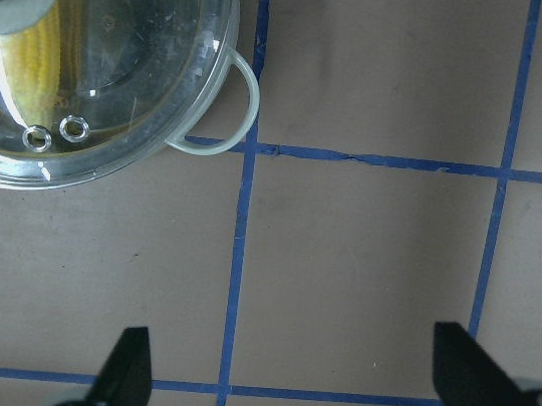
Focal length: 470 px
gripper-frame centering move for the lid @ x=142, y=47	Left: 0.10 m and up: 0.13 m
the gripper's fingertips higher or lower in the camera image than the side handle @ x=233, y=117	Lower
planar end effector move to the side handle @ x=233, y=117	Left: 0.03 m and up: 0.07 m
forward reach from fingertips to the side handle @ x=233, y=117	0.26 m
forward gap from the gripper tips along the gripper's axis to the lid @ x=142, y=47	0.21 m
